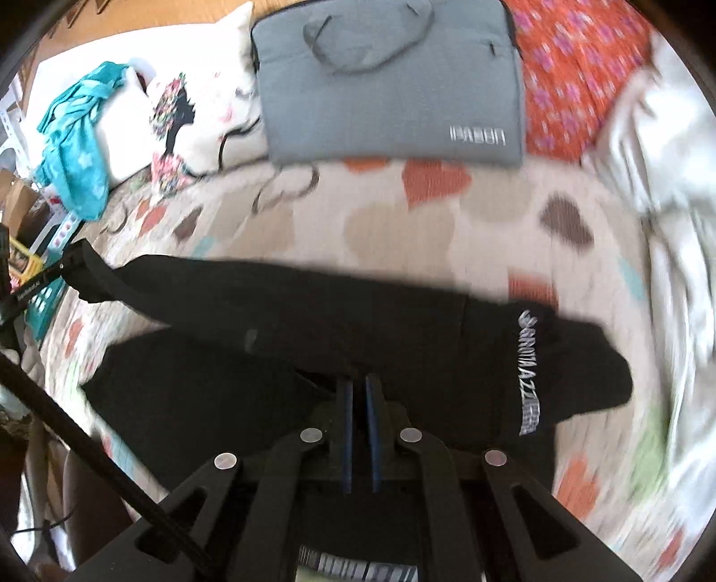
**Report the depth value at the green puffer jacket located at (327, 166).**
not visible

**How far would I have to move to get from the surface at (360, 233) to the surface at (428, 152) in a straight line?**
15.5 cm

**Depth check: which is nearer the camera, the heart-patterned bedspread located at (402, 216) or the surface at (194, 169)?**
the heart-patterned bedspread located at (402, 216)

